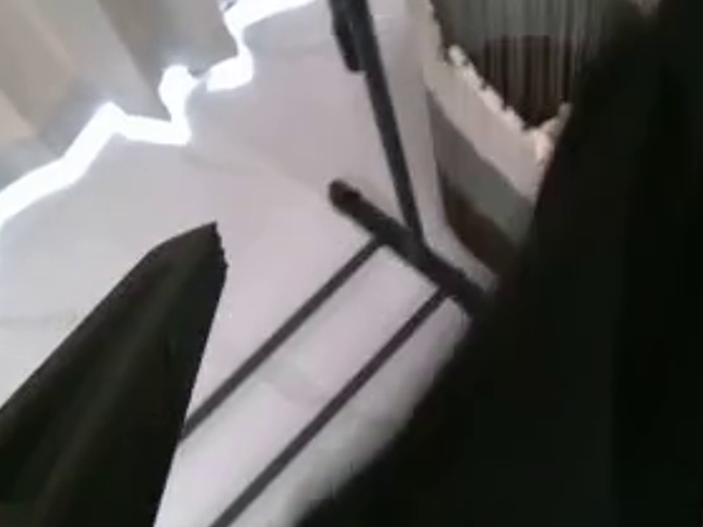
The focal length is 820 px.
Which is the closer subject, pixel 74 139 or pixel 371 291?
pixel 371 291

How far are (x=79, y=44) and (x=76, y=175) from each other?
0.739ft

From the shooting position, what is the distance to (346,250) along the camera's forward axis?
50.79 inches

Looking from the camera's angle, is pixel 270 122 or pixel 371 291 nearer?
pixel 371 291

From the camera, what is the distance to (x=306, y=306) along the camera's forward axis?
49.40 inches

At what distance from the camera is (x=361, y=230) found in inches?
51.14

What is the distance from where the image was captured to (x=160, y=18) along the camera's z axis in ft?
4.601

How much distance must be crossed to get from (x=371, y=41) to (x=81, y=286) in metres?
0.705

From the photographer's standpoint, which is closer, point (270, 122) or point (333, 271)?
point (333, 271)

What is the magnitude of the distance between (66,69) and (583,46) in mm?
812

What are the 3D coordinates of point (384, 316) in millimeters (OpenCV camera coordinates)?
(53, 79, 1222)

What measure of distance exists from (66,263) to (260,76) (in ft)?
1.501

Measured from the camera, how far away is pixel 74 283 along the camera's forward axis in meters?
1.351

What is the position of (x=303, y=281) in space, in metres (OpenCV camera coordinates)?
(-0.067, 0.028, 1.278)

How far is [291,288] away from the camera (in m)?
1.277

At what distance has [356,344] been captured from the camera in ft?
3.969

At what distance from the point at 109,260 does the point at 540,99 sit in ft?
2.397

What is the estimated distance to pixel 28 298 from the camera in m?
1.351

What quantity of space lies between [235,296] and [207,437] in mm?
219

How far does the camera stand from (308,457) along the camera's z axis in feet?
3.739

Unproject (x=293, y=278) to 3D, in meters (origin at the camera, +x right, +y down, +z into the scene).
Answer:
(-0.083, 0.024, 1.284)
